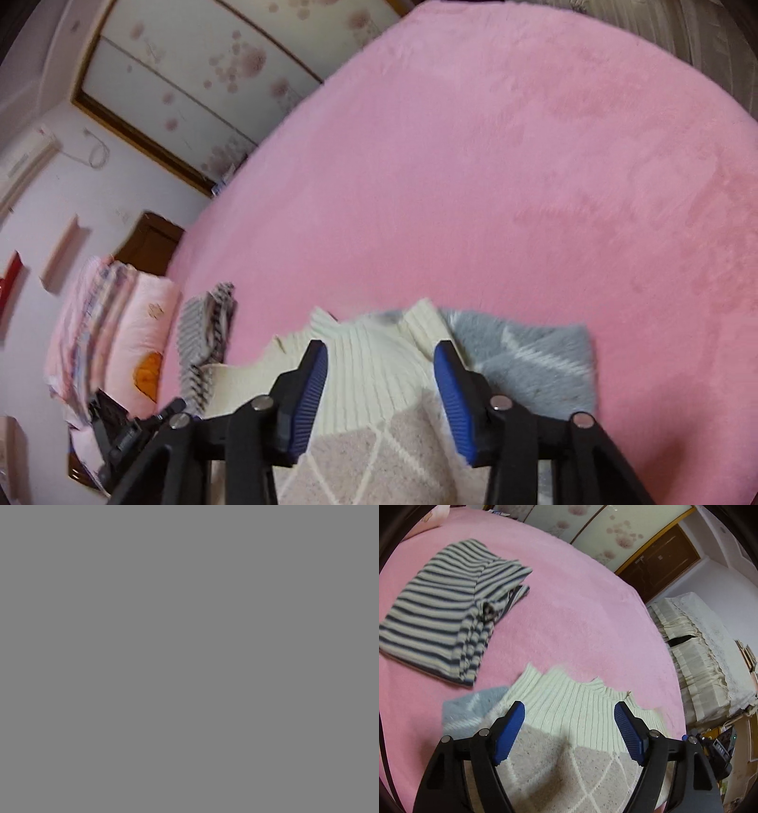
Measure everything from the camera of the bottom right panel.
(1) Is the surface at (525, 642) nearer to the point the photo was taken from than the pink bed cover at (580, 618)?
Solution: Yep
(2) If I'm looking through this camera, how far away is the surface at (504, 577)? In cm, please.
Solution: About 19.8 centimeters.
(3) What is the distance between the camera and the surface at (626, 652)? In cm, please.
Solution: Roughly 39.0 centimeters.
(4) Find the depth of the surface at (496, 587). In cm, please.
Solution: 18.5 centimeters, roughly.
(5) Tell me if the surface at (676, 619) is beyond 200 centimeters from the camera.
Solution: Nope
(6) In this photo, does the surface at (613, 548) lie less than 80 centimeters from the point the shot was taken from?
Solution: Nope
